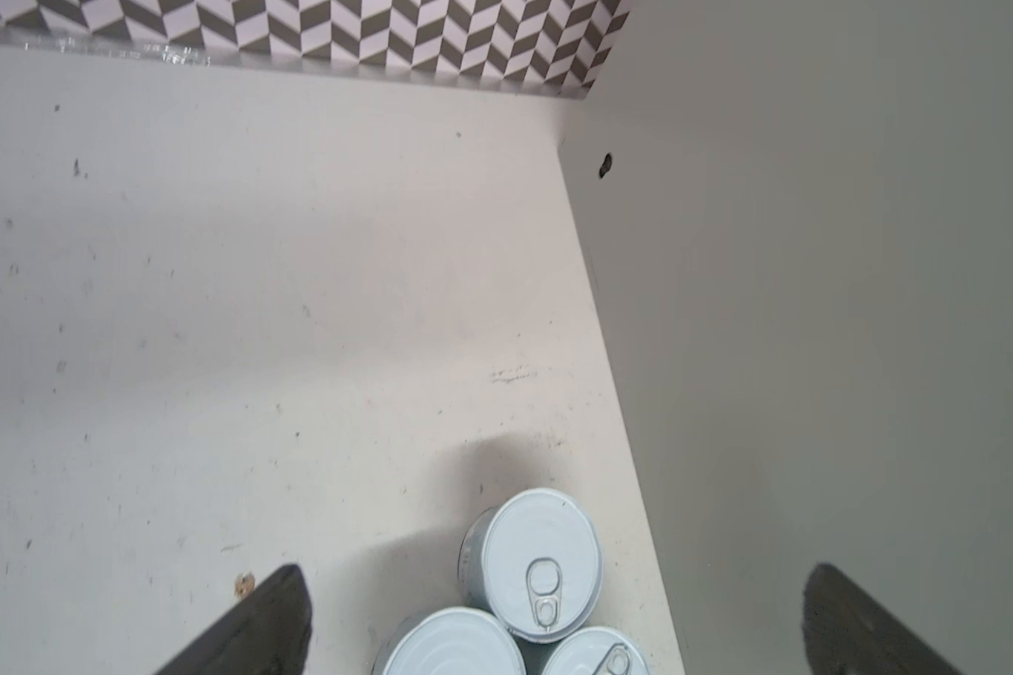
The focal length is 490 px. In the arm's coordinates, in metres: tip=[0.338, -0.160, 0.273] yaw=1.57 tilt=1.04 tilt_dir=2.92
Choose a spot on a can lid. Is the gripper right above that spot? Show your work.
Can lid: at (593, 674)
Spot straight below the gripper: (392, 613)
Gap right in the picture ≈ 0.102 m
Gap up in the picture ≈ -0.028 m
Picture right, in the arm's axes = (cos(yaw), sin(yaw)) = (cos(1.57), sin(1.57)) = (0.001, 1.000)
Picture up, in the arm's axes = (-sin(yaw), cos(yaw)) = (-1.000, 0.001)
Move = gap right · picture right + gap up · picture up = 0.102 · (0.001, 1.000) + (-0.028) · (-1.000, 0.001) = (0.028, 0.102) m
Target = tip + move = (0.338, -0.160) + (0.028, 0.102) = (0.366, -0.058) m
Length of the move = √(0.028² + 0.102²) = 0.106 m
Lined up (within 0.02 m)? 0.106 ≥ 0.02, so no
